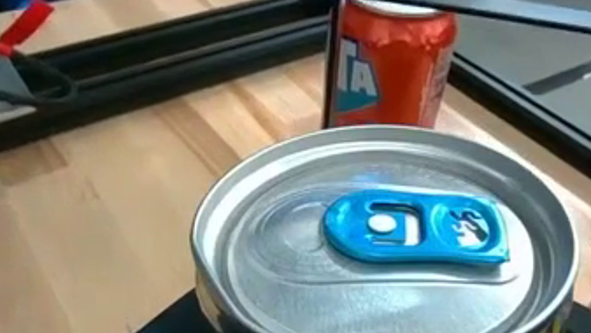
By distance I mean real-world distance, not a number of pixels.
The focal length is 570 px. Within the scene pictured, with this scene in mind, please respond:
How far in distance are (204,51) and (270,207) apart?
37.2cm

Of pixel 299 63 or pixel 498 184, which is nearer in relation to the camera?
pixel 498 184

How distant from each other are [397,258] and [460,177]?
0.023 metres

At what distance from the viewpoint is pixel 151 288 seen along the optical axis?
0.291 meters

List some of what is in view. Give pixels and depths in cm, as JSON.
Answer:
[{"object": "can", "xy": [384, 319], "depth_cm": 7.0}]

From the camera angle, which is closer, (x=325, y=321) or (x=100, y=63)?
(x=325, y=321)

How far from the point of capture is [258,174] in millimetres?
92

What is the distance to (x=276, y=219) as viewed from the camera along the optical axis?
0.281 ft

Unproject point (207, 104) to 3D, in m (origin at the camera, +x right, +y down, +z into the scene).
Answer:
(-0.062, -0.044, 0.416)

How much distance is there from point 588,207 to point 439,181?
0.302 m

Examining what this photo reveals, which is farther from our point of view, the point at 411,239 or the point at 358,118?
the point at 358,118

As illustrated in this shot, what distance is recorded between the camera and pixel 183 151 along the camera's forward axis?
375mm

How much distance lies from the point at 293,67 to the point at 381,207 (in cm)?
38.1

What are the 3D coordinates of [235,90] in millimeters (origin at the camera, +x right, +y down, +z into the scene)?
(-43, -56, 431)

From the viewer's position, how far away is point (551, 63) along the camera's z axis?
2127 millimetres

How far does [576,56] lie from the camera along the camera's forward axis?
2169 mm

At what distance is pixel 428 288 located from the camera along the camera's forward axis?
74 millimetres

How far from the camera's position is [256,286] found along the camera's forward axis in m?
0.076
